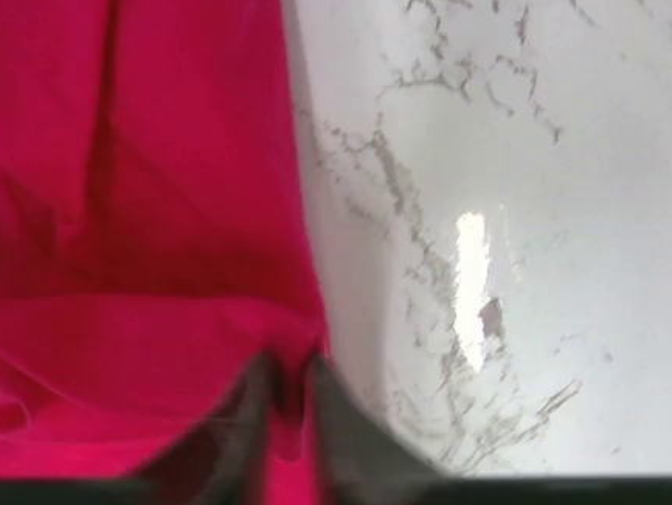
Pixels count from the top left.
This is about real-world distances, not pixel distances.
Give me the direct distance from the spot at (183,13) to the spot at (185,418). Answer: ~11.4cm
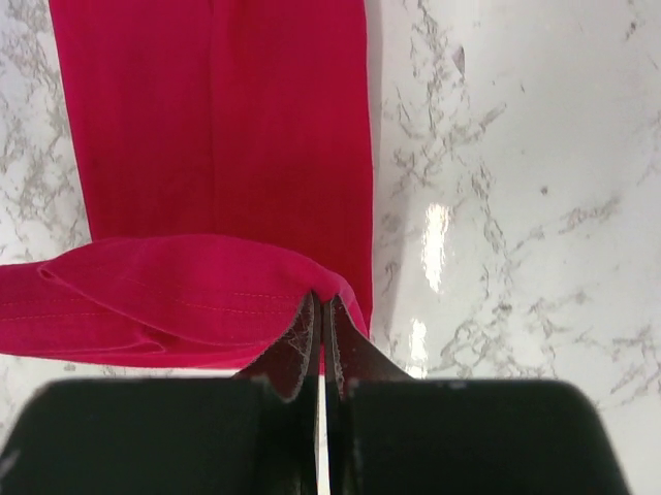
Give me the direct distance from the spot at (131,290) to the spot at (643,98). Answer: ~29.0cm
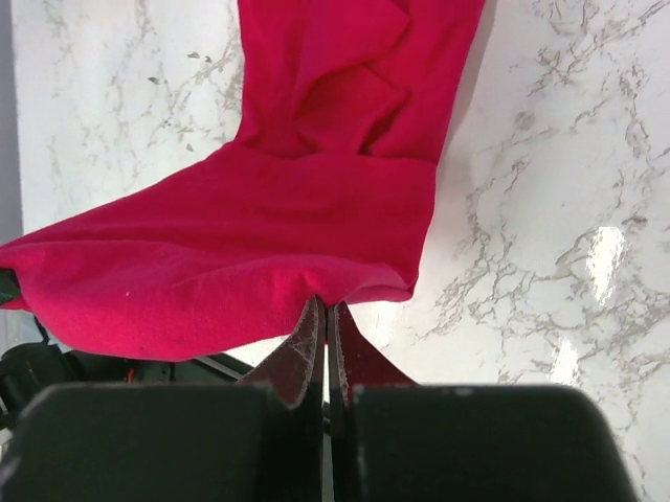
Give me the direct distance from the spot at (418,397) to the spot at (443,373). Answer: ~33.1cm
